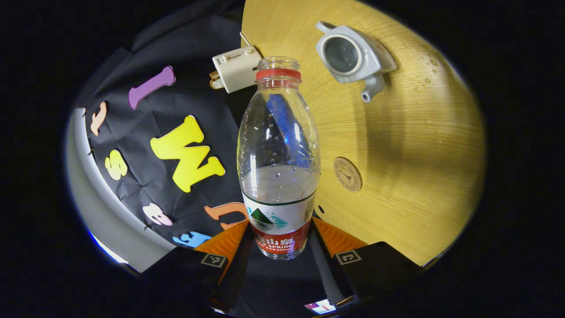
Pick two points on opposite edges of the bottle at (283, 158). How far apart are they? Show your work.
Real size: about 5.8 cm
Edges: (237, 158), (319, 158)
Size in the image = 319 - 237 = 82 px
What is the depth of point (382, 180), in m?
0.204
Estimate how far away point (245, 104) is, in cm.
57.4
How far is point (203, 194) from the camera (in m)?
0.650
